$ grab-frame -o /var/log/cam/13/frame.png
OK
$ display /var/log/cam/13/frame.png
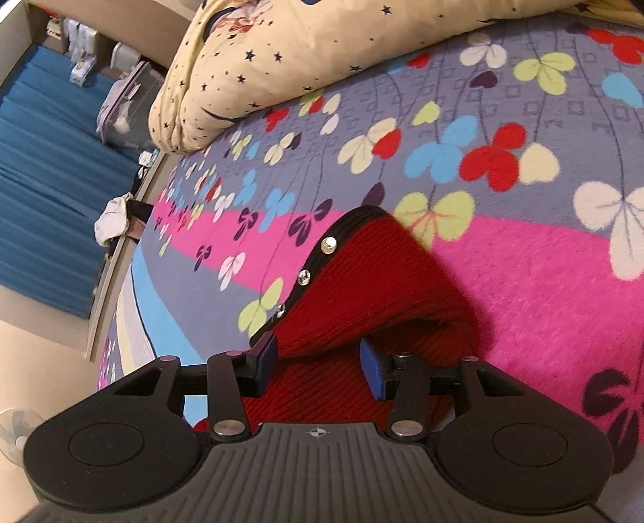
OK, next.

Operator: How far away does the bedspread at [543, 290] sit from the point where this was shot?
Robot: 5.4 inches
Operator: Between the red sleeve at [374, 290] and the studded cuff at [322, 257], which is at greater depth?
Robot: The studded cuff
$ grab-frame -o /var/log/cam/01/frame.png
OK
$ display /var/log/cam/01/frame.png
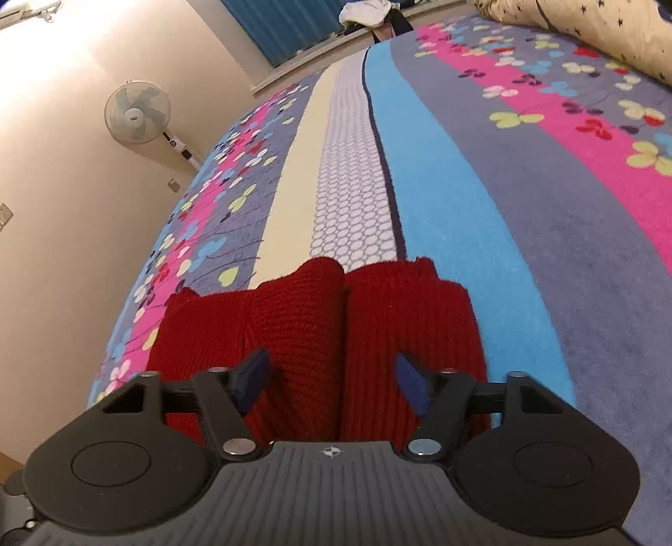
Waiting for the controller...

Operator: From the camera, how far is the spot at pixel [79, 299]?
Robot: 45.7 inches
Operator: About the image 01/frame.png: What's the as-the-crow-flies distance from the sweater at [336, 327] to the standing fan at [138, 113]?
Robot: 77.8 inches
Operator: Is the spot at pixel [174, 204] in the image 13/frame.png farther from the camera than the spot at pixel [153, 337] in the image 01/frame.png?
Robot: Yes
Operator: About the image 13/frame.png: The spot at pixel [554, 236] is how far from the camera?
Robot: 5.6 inches
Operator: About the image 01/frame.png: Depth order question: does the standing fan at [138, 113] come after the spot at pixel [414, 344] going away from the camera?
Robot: Yes
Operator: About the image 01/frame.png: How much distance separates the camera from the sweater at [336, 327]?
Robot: 6.4 inches
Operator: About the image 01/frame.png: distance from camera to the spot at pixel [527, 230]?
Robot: 9.0 inches
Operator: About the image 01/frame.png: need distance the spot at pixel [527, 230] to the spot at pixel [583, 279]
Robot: 2.7 inches
